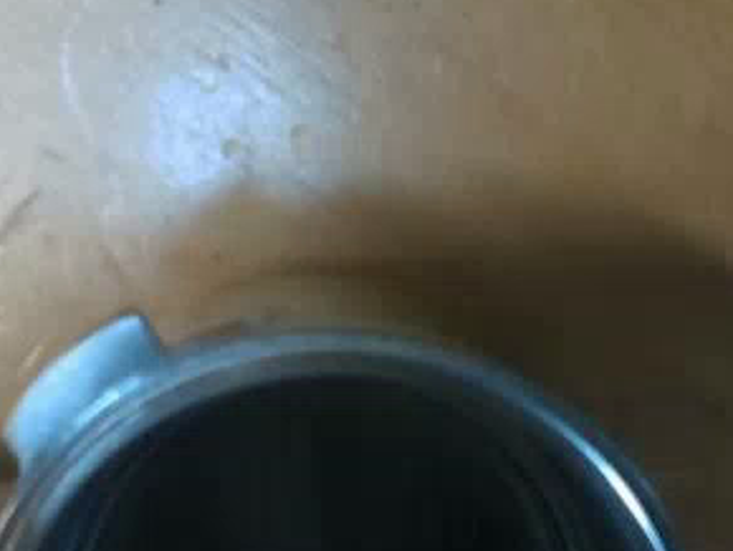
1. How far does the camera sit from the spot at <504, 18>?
146 millimeters.
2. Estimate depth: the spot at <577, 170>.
149 millimeters.
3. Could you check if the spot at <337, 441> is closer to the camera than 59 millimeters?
No.
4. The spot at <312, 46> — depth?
147 millimeters.
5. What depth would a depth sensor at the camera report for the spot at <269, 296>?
152 millimeters.
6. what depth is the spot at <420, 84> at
148 millimeters.
